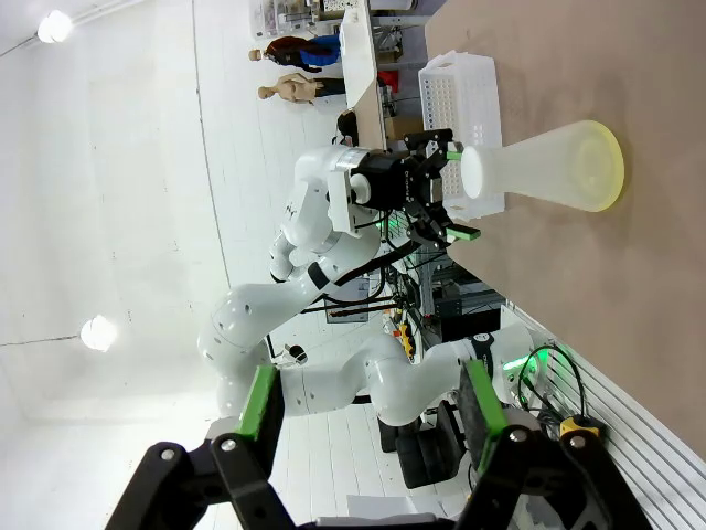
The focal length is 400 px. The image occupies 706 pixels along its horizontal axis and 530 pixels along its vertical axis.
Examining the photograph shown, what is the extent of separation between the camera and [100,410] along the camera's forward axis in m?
3.572

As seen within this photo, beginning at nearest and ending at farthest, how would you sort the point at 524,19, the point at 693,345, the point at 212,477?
1. the point at 212,477
2. the point at 693,345
3. the point at 524,19

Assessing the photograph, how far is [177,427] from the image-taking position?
345.4 cm

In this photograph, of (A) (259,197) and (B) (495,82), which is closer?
(B) (495,82)

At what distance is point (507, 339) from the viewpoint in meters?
0.855

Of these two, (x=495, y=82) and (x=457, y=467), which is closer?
(x=495, y=82)

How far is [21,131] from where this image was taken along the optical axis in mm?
3205

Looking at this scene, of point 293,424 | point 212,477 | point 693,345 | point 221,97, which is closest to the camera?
point 212,477

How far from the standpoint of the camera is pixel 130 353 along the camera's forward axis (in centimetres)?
417.6

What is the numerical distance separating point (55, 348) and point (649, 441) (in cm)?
550.2

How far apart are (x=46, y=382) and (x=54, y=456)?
143.2 cm

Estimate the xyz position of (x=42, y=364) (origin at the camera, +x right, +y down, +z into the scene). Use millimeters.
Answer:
(-3959, 1202, 3880)

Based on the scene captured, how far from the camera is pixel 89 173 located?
11.604 feet

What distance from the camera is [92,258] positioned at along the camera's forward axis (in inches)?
149.30

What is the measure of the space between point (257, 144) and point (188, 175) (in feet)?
2.557

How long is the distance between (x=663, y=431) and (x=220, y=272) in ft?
13.473

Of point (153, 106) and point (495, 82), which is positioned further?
point (153, 106)

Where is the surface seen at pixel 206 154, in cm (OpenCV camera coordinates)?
(-148.4, -116.7, 373.1)

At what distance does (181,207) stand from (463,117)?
3.798 metres

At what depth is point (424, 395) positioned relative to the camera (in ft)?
2.604

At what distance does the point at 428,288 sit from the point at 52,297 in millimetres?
4399

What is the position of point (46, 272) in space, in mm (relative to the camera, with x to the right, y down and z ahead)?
(-3604, 24, 3715)

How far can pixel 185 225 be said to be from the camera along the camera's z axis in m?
3.883
